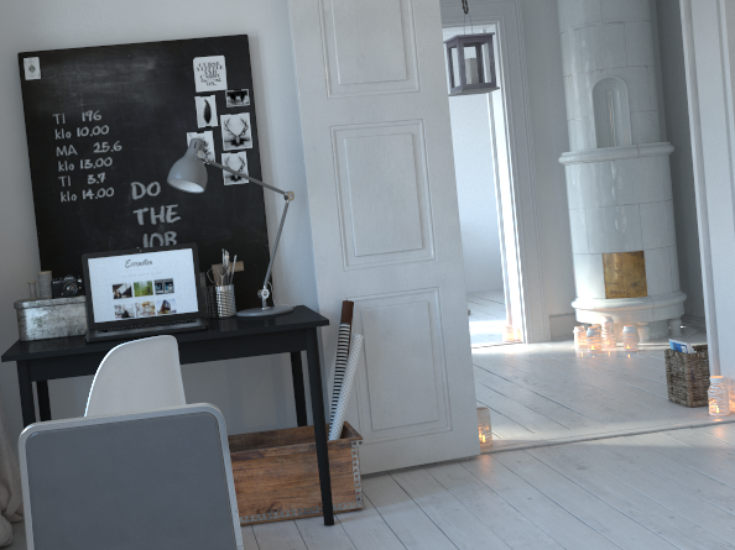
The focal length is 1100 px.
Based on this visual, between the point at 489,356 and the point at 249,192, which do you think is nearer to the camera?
the point at 249,192

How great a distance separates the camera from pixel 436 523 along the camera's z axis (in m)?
3.96

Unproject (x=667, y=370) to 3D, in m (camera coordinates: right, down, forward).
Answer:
(1.51, 0.48, 5.69)

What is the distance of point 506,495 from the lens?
4.25 meters

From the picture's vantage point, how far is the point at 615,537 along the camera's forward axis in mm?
3674

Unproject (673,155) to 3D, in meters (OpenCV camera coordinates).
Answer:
(2.22, -0.88, 8.17)

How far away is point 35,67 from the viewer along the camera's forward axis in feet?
14.4

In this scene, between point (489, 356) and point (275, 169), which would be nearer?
point (275, 169)

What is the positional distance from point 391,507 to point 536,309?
4.07 meters

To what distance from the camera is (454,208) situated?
15.5ft

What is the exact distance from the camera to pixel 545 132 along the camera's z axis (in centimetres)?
806

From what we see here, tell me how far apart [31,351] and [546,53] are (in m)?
5.26

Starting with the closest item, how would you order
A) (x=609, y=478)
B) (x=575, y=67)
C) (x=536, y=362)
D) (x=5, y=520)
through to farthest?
(x=5, y=520), (x=609, y=478), (x=536, y=362), (x=575, y=67)

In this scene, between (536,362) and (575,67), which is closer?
(536,362)

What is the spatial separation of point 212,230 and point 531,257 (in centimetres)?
392

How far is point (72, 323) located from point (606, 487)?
2.13 meters

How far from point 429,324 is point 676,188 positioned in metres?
4.07

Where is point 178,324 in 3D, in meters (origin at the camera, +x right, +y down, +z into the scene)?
(-0.71, 0.19, 4.07)

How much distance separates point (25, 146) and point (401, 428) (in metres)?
1.97

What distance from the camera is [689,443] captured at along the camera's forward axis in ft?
15.8

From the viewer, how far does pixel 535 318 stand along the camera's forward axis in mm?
8061

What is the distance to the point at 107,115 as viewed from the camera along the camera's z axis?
445 centimetres

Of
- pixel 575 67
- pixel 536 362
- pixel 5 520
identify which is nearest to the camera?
pixel 5 520
